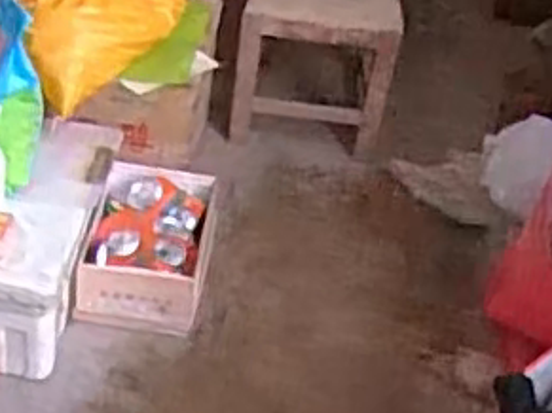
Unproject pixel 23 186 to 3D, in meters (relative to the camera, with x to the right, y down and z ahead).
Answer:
(-0.363, -0.030, 1.526)

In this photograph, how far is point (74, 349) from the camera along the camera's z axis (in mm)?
1593

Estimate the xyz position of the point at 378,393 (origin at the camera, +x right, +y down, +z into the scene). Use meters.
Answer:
(0.149, 0.273, 1.581)

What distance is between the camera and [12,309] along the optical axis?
1.46 meters

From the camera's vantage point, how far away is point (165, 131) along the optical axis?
1.75 metres

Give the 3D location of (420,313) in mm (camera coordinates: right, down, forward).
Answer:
(243, 183, 1865)

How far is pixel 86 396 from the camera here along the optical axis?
1.54 metres

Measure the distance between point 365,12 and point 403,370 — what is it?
65.7 cm

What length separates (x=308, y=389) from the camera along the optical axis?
62.38 inches

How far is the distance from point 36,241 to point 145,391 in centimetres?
28.2

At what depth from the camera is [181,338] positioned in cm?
163.7

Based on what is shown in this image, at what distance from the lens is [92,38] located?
64.78 inches

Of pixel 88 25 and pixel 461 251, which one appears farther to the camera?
pixel 461 251

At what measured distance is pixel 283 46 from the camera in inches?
85.92

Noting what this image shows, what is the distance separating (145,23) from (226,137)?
345mm

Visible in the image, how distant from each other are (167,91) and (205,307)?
0.35 m

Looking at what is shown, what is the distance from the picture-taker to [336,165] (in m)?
1.95

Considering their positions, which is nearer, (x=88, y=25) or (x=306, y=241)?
(x=88, y=25)

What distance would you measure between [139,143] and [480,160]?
0.60m

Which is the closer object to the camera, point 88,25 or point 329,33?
point 88,25

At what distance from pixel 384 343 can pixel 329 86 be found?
0.65 metres
